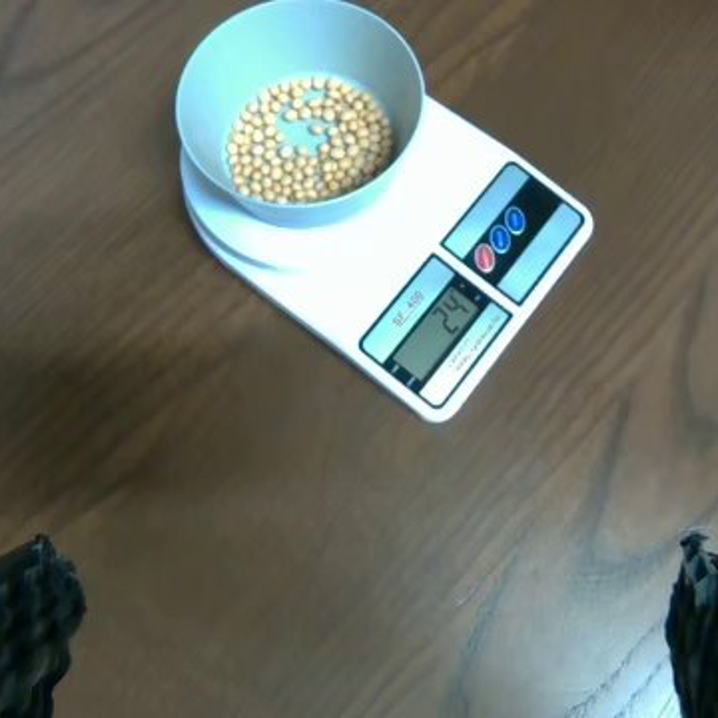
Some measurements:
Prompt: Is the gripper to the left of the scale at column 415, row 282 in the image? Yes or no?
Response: yes

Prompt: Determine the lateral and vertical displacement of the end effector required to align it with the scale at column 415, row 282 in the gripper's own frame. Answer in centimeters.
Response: right 2.1 centimeters, down 4.4 centimeters

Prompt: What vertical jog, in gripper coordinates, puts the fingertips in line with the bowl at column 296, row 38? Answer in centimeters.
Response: up 7.4 centimeters

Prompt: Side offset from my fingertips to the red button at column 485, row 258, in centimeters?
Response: right 5.9 centimeters

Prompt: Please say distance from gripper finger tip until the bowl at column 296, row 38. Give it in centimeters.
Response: 32.0 centimeters

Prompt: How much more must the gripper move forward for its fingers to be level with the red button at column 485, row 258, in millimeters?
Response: 271 millimeters

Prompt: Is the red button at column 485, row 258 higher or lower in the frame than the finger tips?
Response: higher

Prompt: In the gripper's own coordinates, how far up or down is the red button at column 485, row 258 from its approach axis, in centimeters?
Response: down 3.4 centimeters

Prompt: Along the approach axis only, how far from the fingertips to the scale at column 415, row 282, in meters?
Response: 0.259 meters

